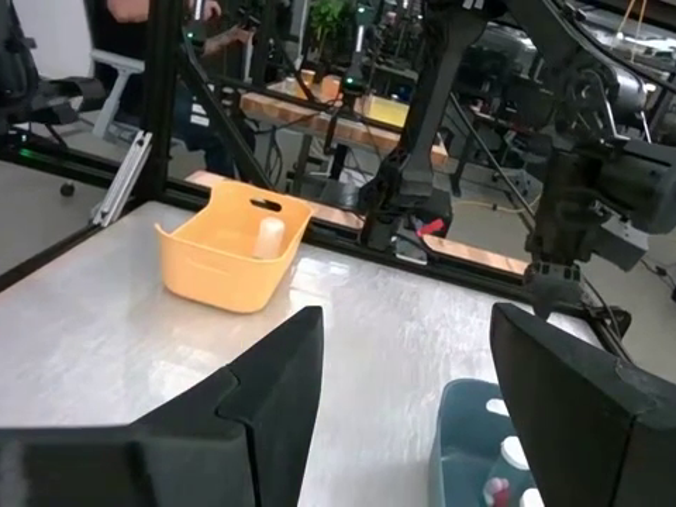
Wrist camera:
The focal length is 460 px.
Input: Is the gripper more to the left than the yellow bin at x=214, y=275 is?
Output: no
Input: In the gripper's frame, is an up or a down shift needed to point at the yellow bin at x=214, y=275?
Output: down
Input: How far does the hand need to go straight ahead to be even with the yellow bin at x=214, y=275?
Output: approximately 35 centimeters
